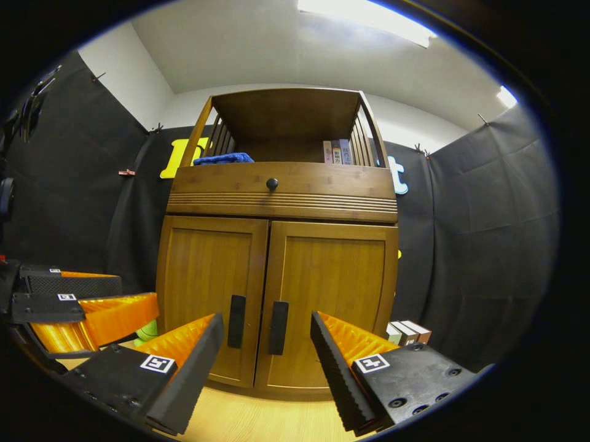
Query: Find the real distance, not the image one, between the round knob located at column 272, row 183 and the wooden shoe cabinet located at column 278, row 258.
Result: approximately 178 millimeters
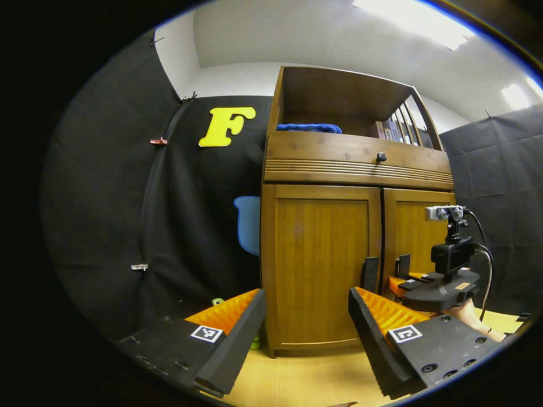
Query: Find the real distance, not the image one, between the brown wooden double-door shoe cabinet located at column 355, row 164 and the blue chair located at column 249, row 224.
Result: approximately 573 millimeters
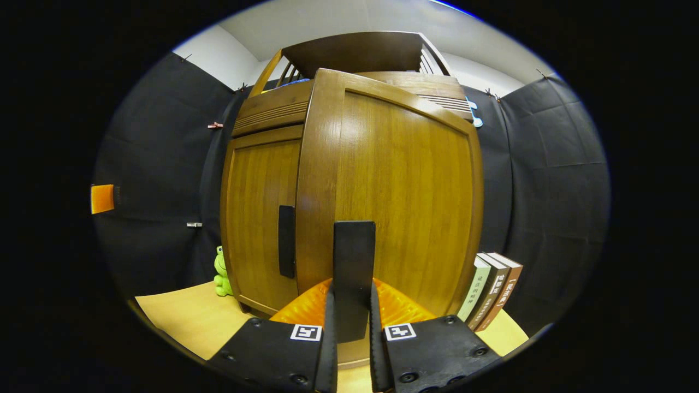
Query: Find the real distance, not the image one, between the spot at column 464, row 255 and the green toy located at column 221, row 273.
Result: approximately 691 millimeters
